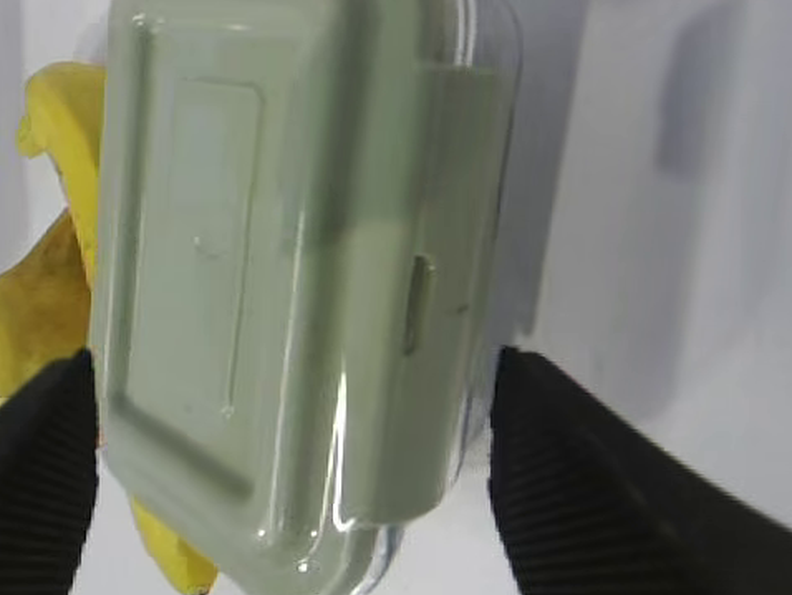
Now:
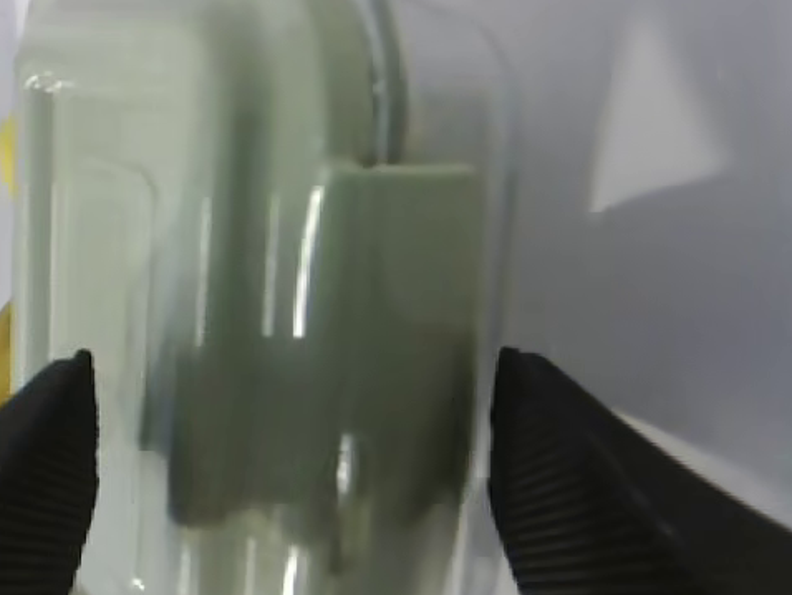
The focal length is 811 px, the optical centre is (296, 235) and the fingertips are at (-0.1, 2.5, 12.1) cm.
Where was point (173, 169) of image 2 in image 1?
[283, 82]
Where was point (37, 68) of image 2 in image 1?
[140, 11]
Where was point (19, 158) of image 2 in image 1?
[115, 88]
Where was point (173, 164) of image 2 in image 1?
[283, 79]
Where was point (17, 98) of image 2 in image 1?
[114, 38]
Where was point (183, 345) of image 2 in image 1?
[287, 211]
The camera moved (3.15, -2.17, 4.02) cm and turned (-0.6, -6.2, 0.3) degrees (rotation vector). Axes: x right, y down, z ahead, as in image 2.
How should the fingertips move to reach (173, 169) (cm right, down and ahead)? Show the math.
Match in image 1: (283, 82)
Lens distortion: small
Corrected for the turn = (283, 82) rotated by (0.6, 6.2, -0.3) degrees = (370, 72)
Shift in x = 370 − 173 = 197 px
Pixels from centre = 370 − 296 = 74 px
Depth = (focal length × move right − pixels from centre × move ahead) / shift = (811 × 3.15 − 74 × 4.02) / 197 = (2554.65 − 297.48) / 197 = 2257.17 / 197 = 11.5 cm
Right of the camera = (x − centre x) × depth / focal length = (173 − 296) × 11.5 / 811 = -1.7 cm
Down from the camera = (y − centre y) × depth / focal length = (169 − 235) × 11.5 / 811 = -0.9 cm
From the fingertips = (right, down, depth) − fingertips = (-1.7, -0.9, 11.5) − (-0.1, 2.5, 12.1) = (-1.6, -3.4, -0.6) cm
Between the fingers? no
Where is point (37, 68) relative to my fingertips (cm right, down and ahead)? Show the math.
Match in image 1: (140, 11)
Lens distortion: small
Corrected for the turn = (140, 11) rotated by (0.6, 6.2, -0.3) degrees = (228, 6)
Shift in x = 228 − 37 = 191 px
Pixels from centre = 228 − 296 = -68 px
Depth = (focal length × move right − pixels from centre × move ahead) / shift = (811 × 3.15 − (-68) × 4.02) / 191 = (2554.65 − (-273.36)) / 191 = 2828.01 / 191 = 14.8 cm
Right of the camera = (x − centre x) × depth / focal length = (37 − 296) × 14.8 / 811 = -4.7 cm
Down from the camera = (y − centre y) × depth / focal length = (68 − 235) × 14.8 / 811 = -3.0 cm
From the fingertips = (right, down, depth) − fingertips = (-4.7, -3.0, 14.8) − (-0.1, 2.5, 12.1) = (-4.6, -5.5, 2.7) cm
Between the fingers? no
